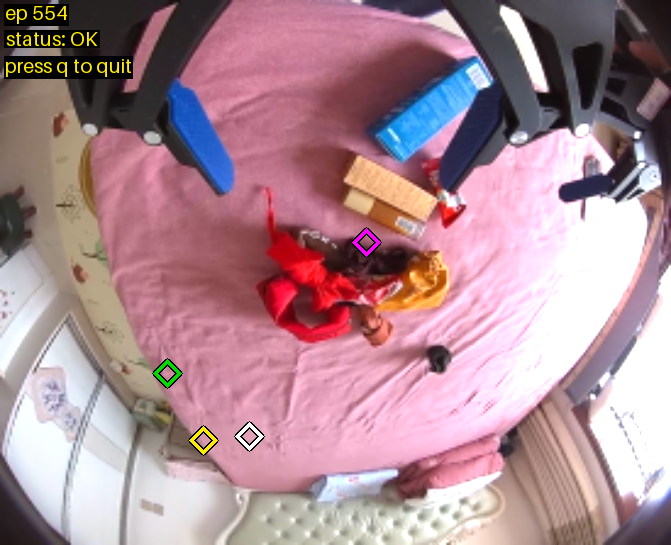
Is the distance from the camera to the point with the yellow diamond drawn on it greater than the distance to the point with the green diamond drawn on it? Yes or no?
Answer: yes
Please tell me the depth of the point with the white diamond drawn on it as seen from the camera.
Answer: Somewhere near 669 mm.
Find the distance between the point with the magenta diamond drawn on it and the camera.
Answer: Somewhere near 366 mm.
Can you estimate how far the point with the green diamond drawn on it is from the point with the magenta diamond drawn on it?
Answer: Somewhere around 554 mm.
